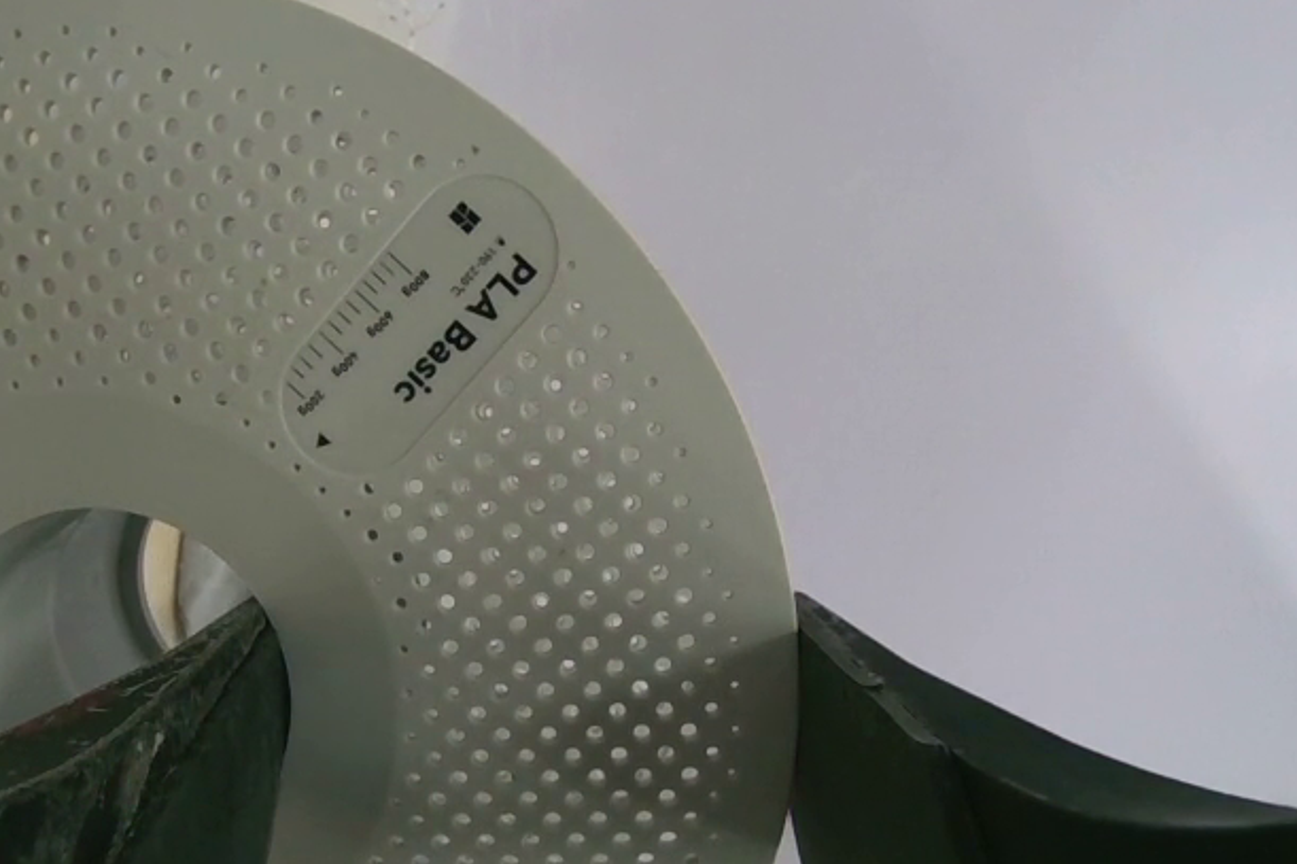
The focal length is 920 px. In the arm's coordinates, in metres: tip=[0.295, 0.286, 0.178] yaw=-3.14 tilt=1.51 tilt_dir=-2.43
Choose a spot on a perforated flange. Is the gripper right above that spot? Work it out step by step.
Perforated flange: pixel (77, 194)
Where the gripper would land: (94, 584)
Error right in the image ≈ -0.023 m
Error up in the image ≈ 0.061 m
Image right, in the arm's axes = (cos(yaw), sin(yaw)) = (cos(-3.14), sin(-3.14)) = (-1.000, -0.002)
Image up, in the arm's axes = (-sin(yaw), cos(yaw)) = (0.002, -1.000)
Move = error right * image right + error up * image up = -0.023 * (-1.000, -0.002) + 0.061 * (0.002, -1.000) = (0.023, -0.061) m
New position = tip + move = (0.295, 0.286) + (0.023, -0.061) = (0.318, 0.225) m
Length of the move = sqrt(0.023^2 + (-0.061)^2) = 0.065 m
Lined up (within 0.02 m)? 0.065 >= 0.02, so no
